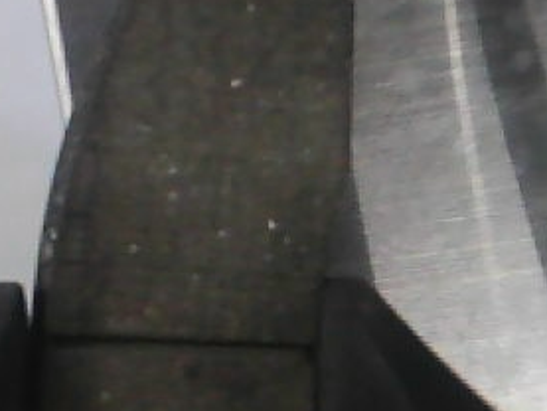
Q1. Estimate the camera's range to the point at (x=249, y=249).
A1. approximately 11.7 cm

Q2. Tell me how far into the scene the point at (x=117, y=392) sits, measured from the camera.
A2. approximately 11.5 cm

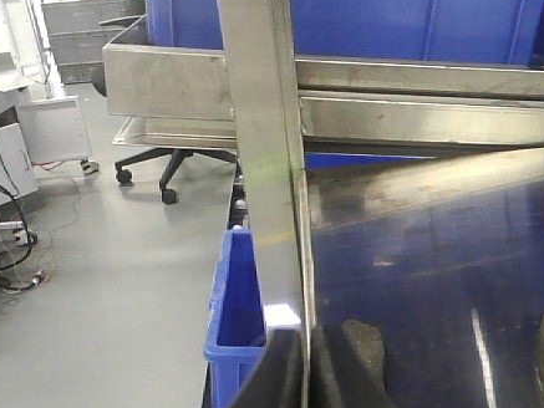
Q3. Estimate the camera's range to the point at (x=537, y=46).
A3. approximately 70.8 cm

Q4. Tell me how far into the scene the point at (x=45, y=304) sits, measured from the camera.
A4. approximately 199.0 cm

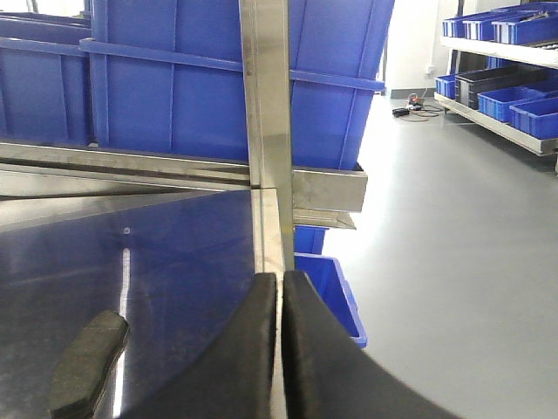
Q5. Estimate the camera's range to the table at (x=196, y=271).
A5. approximately 44.6 cm

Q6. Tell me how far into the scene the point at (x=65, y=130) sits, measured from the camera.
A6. approximately 74.3 cm

